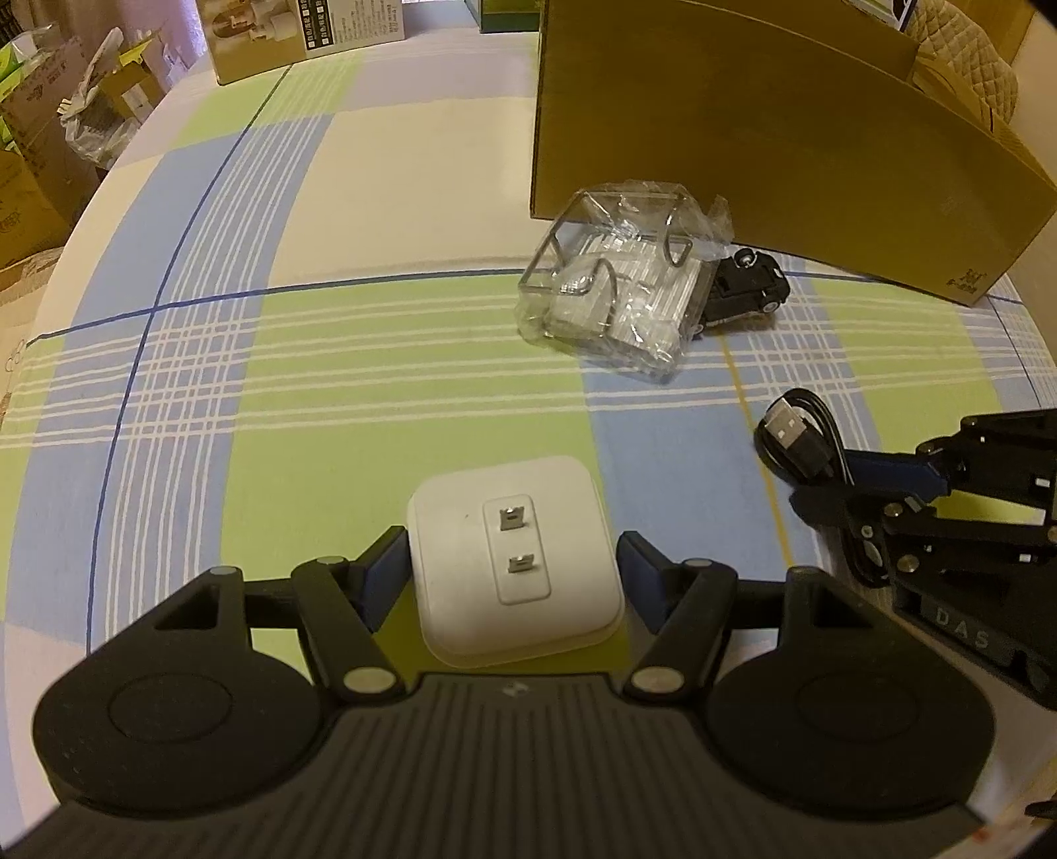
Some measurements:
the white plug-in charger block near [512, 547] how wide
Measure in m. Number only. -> 0.056
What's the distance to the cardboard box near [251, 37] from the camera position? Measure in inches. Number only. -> 11.2
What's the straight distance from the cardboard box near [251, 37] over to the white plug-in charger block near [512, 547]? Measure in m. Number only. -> 0.462
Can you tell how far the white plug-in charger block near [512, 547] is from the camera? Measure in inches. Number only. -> 5.2
